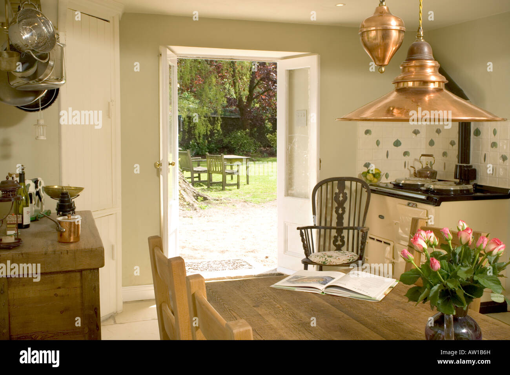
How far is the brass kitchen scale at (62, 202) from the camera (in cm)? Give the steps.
Edge pixels: (43, 188), (84, 188)
Physical span ≈ 22.7 cm
Span in the image = 84 − 43 = 41 px
Focal length ≈ 510 px
Distance = focal length × physical span ÷ span in the image = 510 × 22.7 ÷ 41 = 282.4 cm
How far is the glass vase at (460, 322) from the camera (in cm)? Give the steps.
Edge pixels: (424, 329), (481, 329)
Physical span ≈ 17.1 cm
Span in the image = 481 − 424 = 57 px
Distance = focal length × physical span ÷ span in the image = 510 × 17.1 ÷ 57 = 153.0 cm
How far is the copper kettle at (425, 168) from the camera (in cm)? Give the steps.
Edge pixels: (413, 171), (437, 171)
Physical span ≈ 23.4 cm
Span in the image = 437 − 413 = 24 px
Distance = focal length × physical span ÷ span in the image = 510 × 23.4 ÷ 24 = 497.2 cm
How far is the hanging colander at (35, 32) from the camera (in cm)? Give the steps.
Edge pixels: (12, 20), (55, 44)
Physical span ≈ 24.4 cm
Span in the image = √((55 − 12)² + (44 − 20)²) = 49 px
Distance = focal length × physical span ÷ span in the image = 510 × 24.4 ÷ 49 = 254.0 cm
